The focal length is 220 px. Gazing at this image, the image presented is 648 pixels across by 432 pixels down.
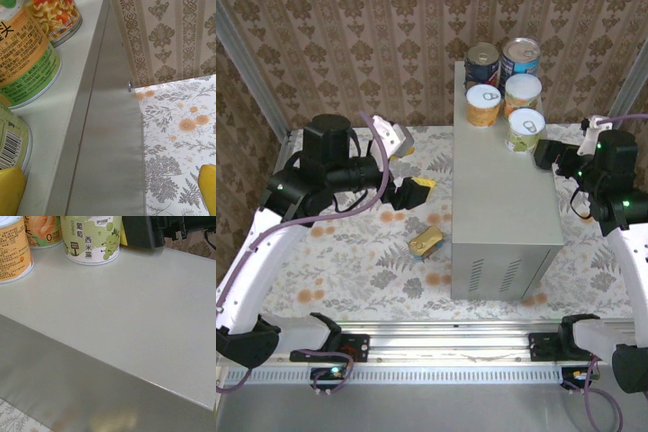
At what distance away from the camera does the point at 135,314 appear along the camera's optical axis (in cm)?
21.8

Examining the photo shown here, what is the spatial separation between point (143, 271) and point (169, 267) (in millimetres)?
35

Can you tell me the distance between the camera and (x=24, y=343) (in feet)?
0.747

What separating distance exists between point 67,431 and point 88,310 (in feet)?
0.939

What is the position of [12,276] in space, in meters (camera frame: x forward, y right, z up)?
(0.242, -0.107, 0.053)

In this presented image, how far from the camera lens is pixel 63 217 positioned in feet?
0.808

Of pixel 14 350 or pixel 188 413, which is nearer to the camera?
pixel 188 413

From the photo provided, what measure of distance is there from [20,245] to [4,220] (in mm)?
28

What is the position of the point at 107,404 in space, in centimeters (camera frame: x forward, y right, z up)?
(23.2, -0.1, -8.5)

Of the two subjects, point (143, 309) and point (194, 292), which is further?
point (194, 292)

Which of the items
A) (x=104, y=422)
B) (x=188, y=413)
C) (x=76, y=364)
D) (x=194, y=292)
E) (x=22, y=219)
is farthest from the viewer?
(x=104, y=422)

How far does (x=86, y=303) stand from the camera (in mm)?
226

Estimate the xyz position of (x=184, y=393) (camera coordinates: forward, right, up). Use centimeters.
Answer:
(16.4, 5.6, -5.1)

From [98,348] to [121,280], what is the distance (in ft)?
0.327

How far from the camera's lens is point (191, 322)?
8.43 inches

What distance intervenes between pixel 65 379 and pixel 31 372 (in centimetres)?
6.3

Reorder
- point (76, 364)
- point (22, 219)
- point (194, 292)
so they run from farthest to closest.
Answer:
point (194, 292)
point (22, 219)
point (76, 364)

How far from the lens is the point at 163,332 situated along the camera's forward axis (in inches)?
8.04

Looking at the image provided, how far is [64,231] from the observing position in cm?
25.7

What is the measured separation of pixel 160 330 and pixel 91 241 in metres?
0.129

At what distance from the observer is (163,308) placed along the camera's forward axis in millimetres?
226

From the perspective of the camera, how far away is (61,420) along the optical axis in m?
0.372
